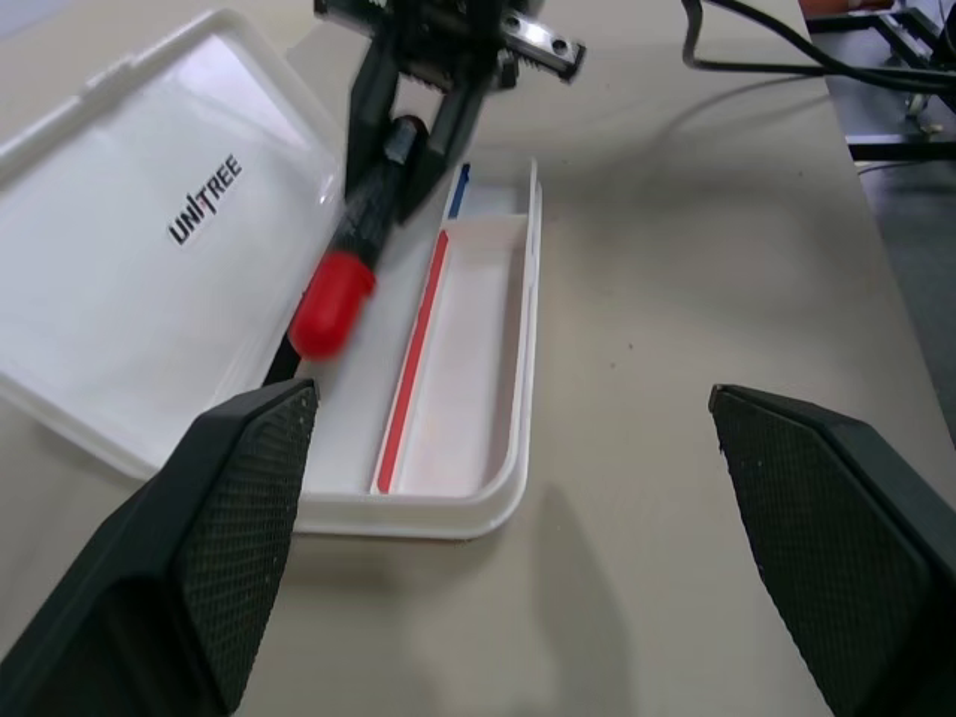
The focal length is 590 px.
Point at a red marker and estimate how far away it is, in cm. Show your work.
Location: (344, 280)
Endpoints: (337, 227), (383, 248)
Span in pixels = √((383 - 337)² + (248 - 227)²) = 51 px
Real span ≈ 1.8 cm
Depth = focal length × real span / span in pixels = 590 × 1.8 / 51 = 20.8 cm
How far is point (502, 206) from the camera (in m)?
0.273
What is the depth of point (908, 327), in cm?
19.6
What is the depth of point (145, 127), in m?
0.196
